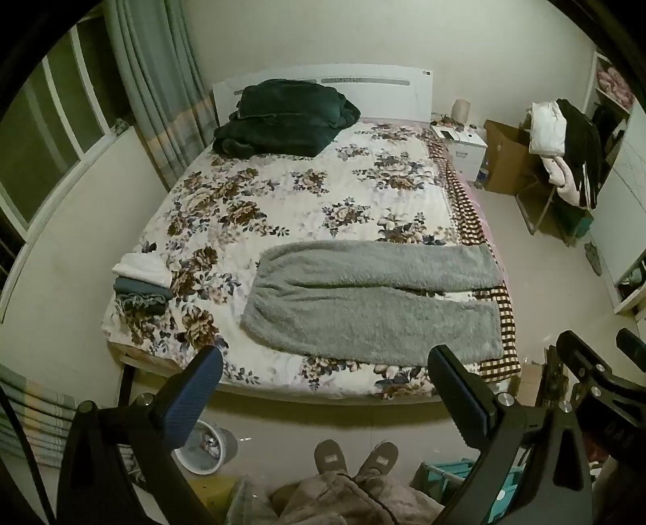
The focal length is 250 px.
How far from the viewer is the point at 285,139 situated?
1247mm

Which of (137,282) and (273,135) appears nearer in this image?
(137,282)

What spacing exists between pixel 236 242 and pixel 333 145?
838 millimetres

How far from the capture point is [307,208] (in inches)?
40.46

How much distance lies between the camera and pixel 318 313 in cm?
75.1

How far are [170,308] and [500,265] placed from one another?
1.291 metres

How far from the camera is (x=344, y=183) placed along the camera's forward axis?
1109 mm

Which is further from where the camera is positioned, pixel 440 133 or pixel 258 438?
pixel 440 133

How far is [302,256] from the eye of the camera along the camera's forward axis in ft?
2.834

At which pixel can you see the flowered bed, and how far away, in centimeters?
(282, 194), 109.1 centimeters

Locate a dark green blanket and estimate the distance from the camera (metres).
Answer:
[282, 117], 1.249 metres

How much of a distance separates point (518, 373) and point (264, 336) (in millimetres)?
867

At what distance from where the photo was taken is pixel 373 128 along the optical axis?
57.80 inches

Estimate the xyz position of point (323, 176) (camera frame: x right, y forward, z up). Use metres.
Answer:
(-0.006, 1.147, 0.464)

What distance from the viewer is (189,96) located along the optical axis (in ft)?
4.298

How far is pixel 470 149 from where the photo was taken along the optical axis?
58.87 inches

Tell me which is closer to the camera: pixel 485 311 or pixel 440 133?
pixel 485 311

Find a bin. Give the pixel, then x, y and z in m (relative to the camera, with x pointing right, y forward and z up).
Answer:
(210, 448), at (-0.493, 0.781, -0.767)

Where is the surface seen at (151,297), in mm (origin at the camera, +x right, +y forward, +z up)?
(-629, 735, -94)

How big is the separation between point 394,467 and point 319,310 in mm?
798
